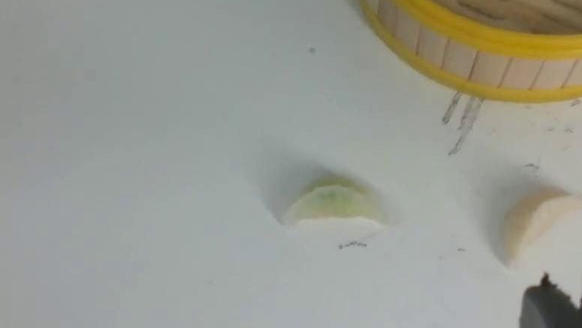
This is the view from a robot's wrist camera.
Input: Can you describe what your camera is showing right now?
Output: A white, scuffed surface holds a pale green half-moon-shaped piece and a cream-coloured piece, with part of a round yellow-rimmed container, like a bamboo steamer, at the upper right.
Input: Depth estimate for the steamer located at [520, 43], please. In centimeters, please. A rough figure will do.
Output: 38
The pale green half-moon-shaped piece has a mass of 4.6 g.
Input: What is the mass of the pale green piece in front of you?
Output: 4.6 g
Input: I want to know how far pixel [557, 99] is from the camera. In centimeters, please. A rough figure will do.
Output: 43
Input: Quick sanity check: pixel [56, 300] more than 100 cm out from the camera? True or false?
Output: false
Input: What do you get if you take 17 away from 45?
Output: 28
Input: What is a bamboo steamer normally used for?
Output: Cooking food with steam
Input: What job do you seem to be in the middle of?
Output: Possibly moving dumpling-like pieces to or from a steamer
